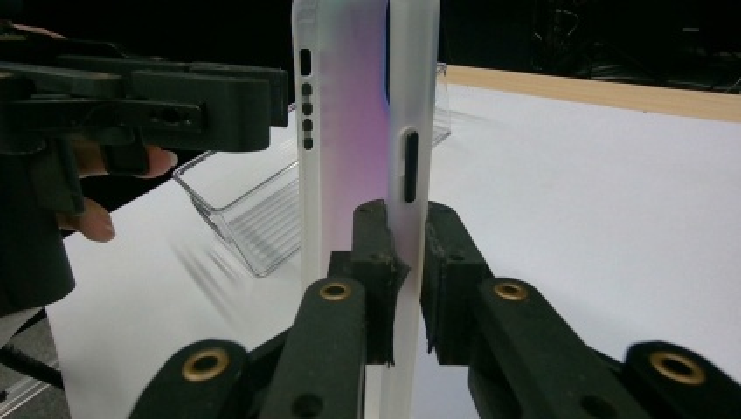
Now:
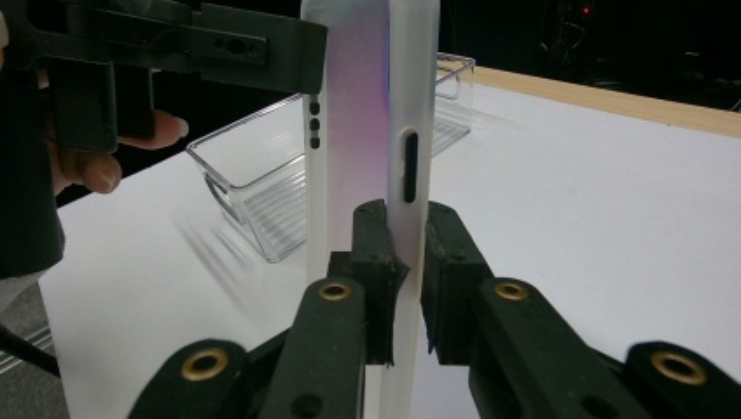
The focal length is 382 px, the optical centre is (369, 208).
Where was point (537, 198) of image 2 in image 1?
[513, 195]
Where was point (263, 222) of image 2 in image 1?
[252, 238]
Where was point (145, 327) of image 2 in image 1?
[143, 347]
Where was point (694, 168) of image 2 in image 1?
[669, 154]
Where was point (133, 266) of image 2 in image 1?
[132, 289]
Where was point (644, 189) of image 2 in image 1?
[618, 179]
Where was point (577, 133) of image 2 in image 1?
[555, 127]
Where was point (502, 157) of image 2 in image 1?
[481, 157]
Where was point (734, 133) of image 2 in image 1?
[712, 115]
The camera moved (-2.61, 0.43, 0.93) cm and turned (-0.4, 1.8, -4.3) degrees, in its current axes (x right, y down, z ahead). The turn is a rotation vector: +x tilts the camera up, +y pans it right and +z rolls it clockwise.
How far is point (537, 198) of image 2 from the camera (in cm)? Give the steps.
Same point in image 1: (513, 195)
Lens distortion: small
Corrected for the turn = (513, 195) rotated by (0.4, -1.8, 4.3) degrees = (500, 203)
Shift in x = 500 − 537 = -37 px
Pixels from centre = 500 − 369 = 131 px
Depth = (focal length × move right − pixels from centre × move ahead) ÷ shift = (382 × (-2.61) − 131 × 0.93) ÷ (-37) = (-997.02 − 121.83) ÷ (-37) = -1118.85 ÷ (-37) = 30.2 cm
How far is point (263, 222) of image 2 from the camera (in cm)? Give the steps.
Same point in image 1: (252, 238)
Lens distortion: small
Corrected for the turn = (252, 238) rotated by (0.4, -1.8, 4.3) degrees = (237, 226)
Shift in x = 237 − 263 = -26 px
Pixels from centre = 237 − 369 = -132 px
Depth = (focal length × move right − pixels from centre × move ahead) ÷ shift = (382 × (-2.61) − (-132) × 0.93) ÷ (-26) = (-997.02 − (-122.76)) ÷ (-26) = -874.26 ÷ (-26) = 33.6 cm
